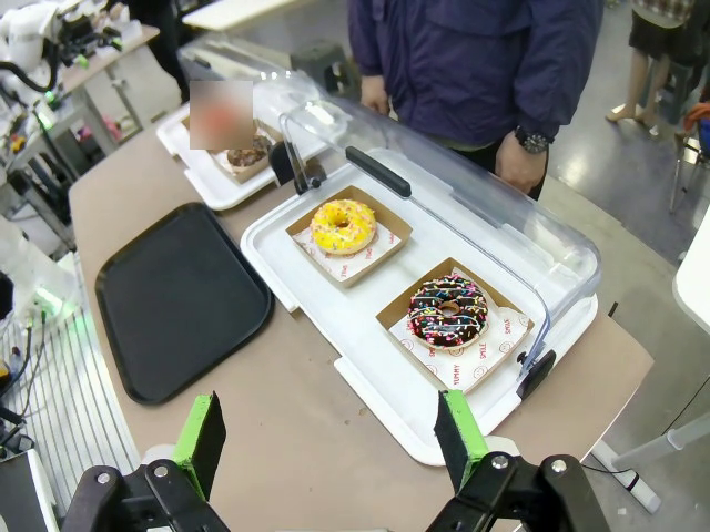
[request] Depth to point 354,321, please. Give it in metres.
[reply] Approximately 0.506 m.
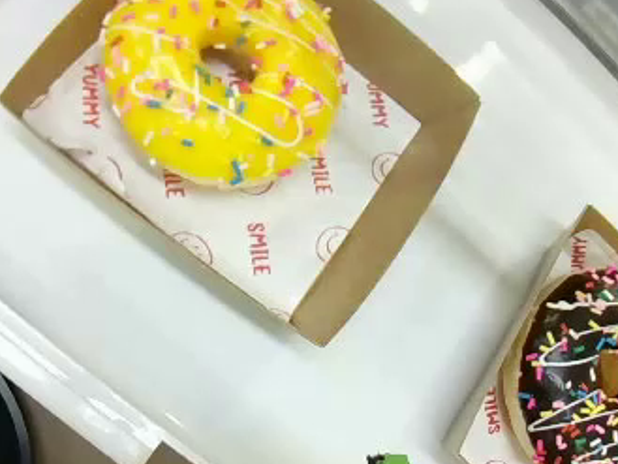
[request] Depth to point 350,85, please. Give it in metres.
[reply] Approximately 0.286 m.
